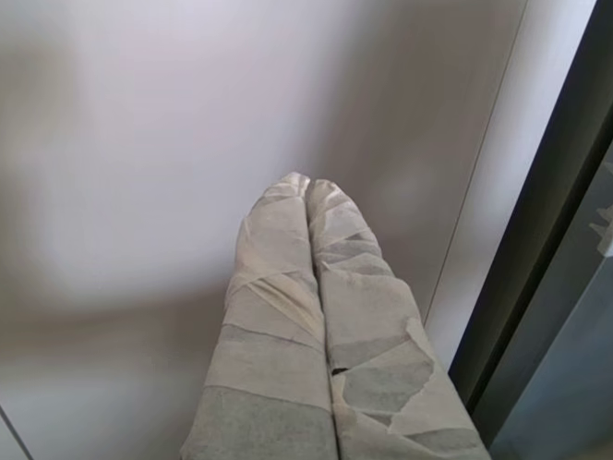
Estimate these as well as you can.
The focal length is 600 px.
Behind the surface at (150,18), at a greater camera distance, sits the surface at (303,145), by 113 millimetres.
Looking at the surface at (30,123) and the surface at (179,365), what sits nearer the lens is the surface at (30,123).
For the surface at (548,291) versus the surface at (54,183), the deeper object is the surface at (548,291).
